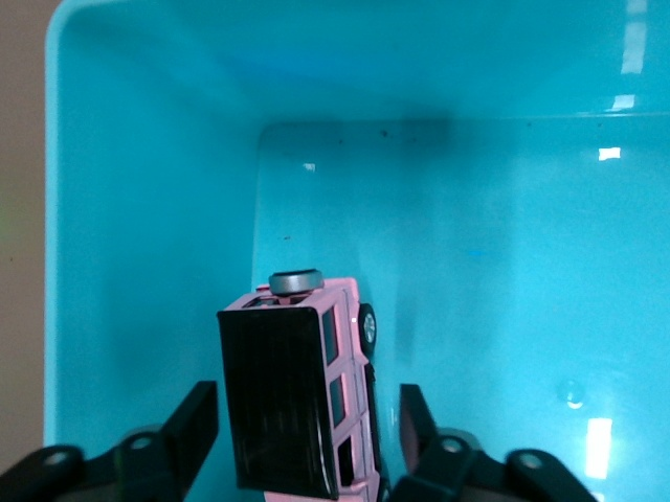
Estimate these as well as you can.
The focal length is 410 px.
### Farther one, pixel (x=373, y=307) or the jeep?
pixel (x=373, y=307)

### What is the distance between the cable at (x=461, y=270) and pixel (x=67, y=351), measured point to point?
not in view

